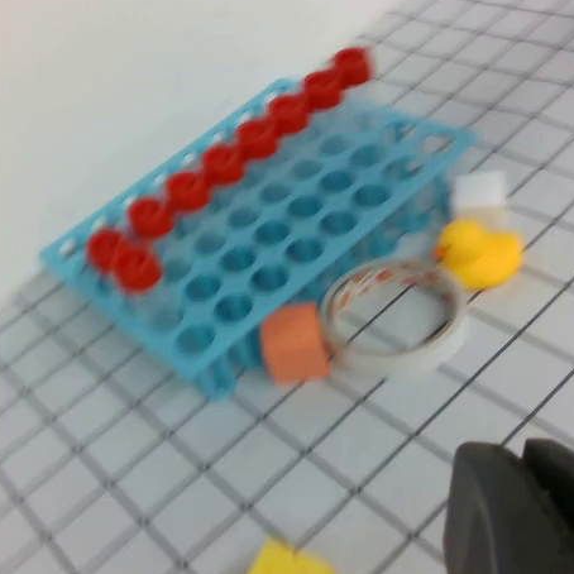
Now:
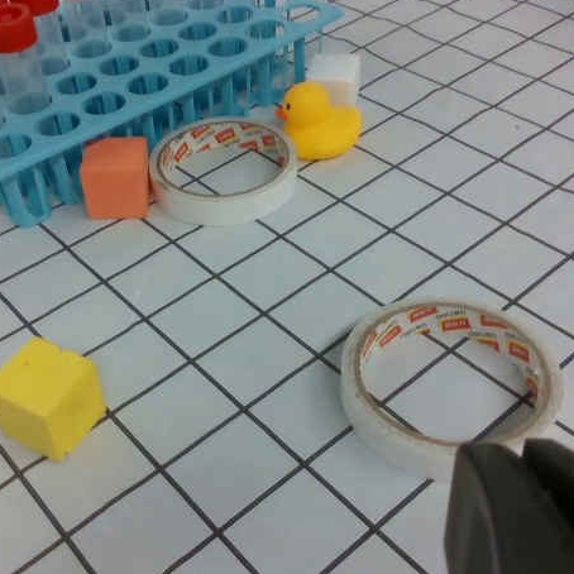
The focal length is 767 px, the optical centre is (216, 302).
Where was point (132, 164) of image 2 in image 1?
[309, 337]
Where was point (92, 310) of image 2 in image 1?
[302, 487]
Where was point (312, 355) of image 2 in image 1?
hidden
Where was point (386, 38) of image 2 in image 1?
[517, 135]
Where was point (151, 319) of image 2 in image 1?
[360, 493]
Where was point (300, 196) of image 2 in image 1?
[475, 334]
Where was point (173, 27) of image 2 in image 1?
[312, 179]
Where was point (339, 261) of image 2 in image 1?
[536, 405]
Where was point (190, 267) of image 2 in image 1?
[383, 430]
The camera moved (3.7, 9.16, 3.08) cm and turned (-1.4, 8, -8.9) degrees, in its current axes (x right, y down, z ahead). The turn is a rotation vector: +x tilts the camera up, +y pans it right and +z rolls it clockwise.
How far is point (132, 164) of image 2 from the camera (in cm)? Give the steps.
Match in image 1: (309, 337)
Lens distortion: small
Without the rotation = (309, 337) rotated by (1.4, -8, 8.9) degrees = (197, 324)
Shift in y = 324 − 164 = 160 px
Pixels from centre = 324 − 302 = 22 px
Depth = (focal length × move down − pixels from centre × move ahead) ÷ shift = (767 × 9.16 − 22 × 3.08) ÷ 160 = (7025.72 − 67.76) ÷ 160 = 6957.96 ÷ 160 = 43.5 cm
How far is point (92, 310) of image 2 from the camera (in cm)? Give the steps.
Match in image 1: (302, 487)
Lens distortion: small
Without the rotation = (302, 487) rotated by (1.4, -8, 8.9) degrees = (167, 469)
Shift in y = 469 − 310 = 159 px
Pixels from centre = 469 − 302 = 167 px
Depth = (focal length × move down − pixels from centre × move ahead) ÷ shift = (767 × 9.16 − 167 × 3.08) ÷ 159 = (7025.72 − 514.36) ÷ 159 = 6511.36 ÷ 159 = 41.0 cm
